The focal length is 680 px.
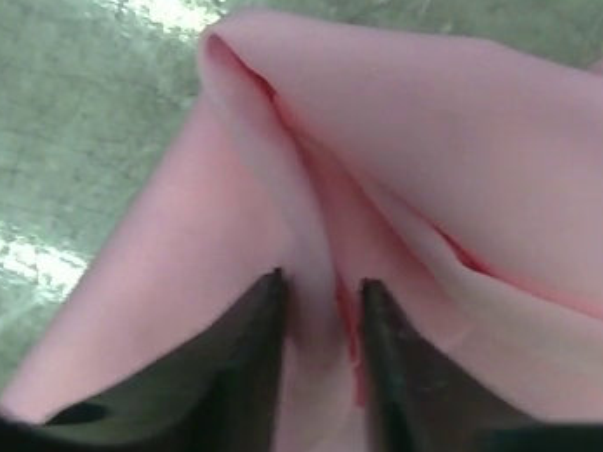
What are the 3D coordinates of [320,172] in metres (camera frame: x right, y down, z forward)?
(0.004, -0.012, 0.153)

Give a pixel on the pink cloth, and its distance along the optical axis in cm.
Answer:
(317, 225), 15.4 cm

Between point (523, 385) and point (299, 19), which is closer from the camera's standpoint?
point (299, 19)

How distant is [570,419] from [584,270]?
45 mm

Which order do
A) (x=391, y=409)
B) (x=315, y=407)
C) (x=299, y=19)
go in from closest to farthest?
(x=391, y=409) → (x=299, y=19) → (x=315, y=407)

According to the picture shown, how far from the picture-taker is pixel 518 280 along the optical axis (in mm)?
155

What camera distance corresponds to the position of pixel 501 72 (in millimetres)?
145

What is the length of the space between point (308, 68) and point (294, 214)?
3.2 centimetres

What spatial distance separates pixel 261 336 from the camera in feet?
0.356

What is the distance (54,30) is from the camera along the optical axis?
0.508 ft

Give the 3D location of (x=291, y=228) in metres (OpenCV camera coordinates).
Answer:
(-0.002, 0.001, 0.155)

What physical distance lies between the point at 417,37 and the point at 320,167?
0.117 feet

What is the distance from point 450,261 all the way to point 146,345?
72 millimetres

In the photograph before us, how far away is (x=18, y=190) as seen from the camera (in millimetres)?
162

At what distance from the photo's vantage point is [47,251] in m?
0.165

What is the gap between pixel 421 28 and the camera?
6.31 inches

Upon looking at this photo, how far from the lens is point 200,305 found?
0.159 meters
